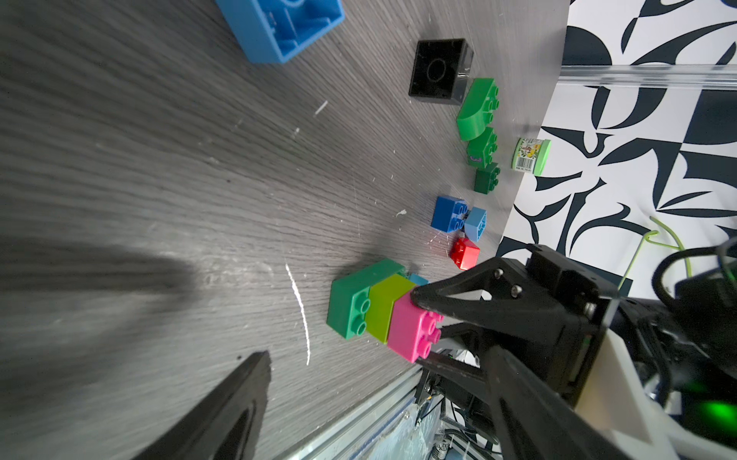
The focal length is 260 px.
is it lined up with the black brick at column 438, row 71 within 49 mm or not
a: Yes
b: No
b
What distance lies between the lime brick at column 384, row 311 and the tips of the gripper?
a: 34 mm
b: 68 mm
b
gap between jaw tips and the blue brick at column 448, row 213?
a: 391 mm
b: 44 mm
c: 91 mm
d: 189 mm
d
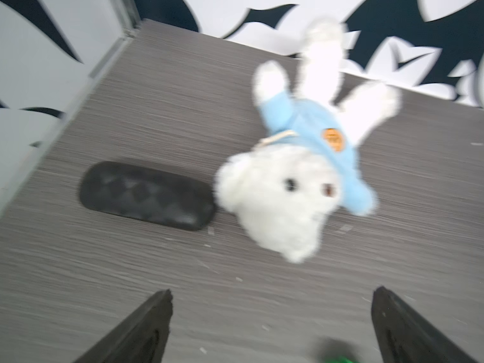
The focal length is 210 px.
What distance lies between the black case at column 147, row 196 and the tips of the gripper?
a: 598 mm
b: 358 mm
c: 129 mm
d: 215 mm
d
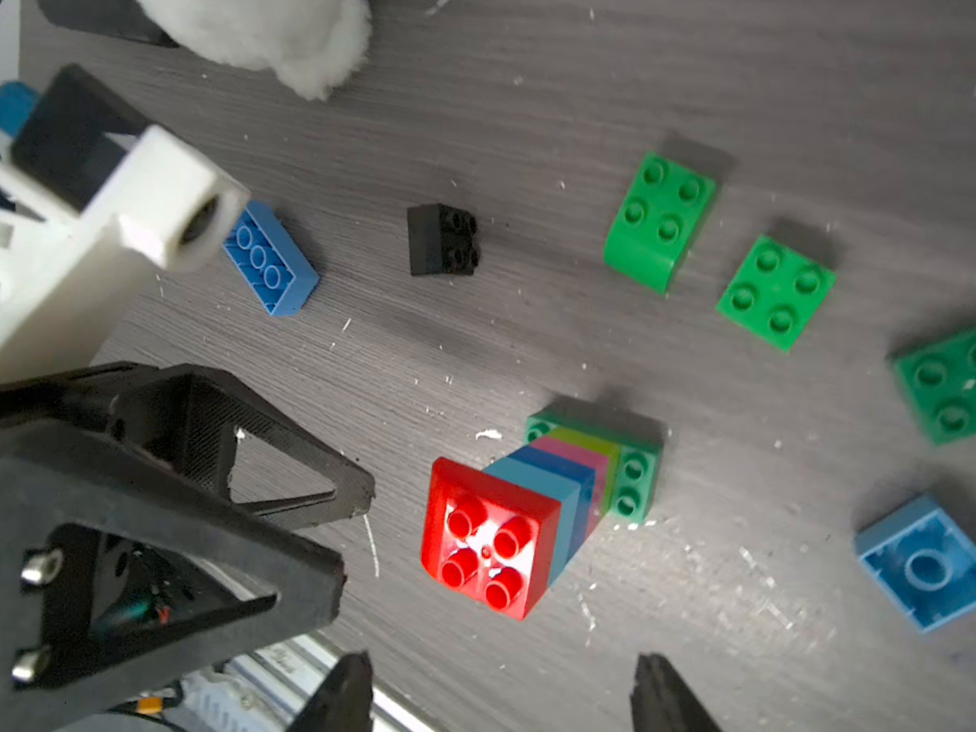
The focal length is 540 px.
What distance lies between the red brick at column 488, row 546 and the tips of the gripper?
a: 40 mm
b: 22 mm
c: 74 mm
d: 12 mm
c
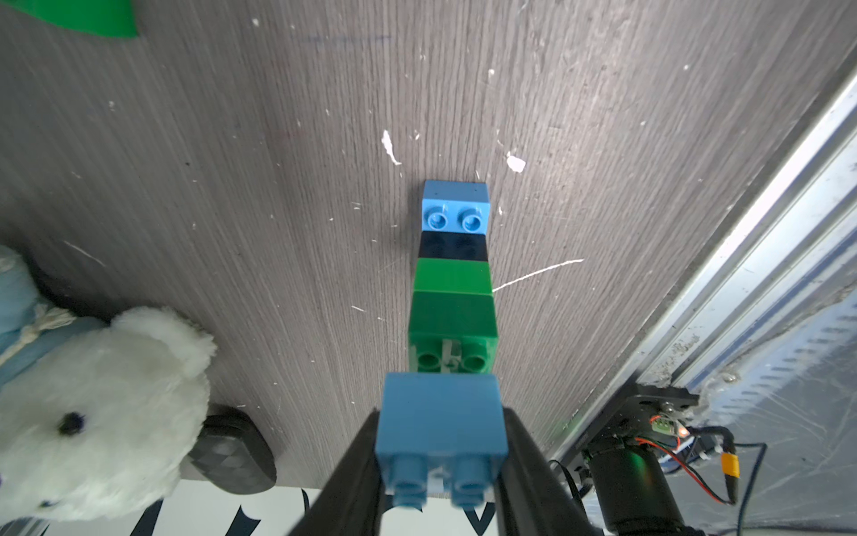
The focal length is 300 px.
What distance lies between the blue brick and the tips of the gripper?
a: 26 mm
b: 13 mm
a
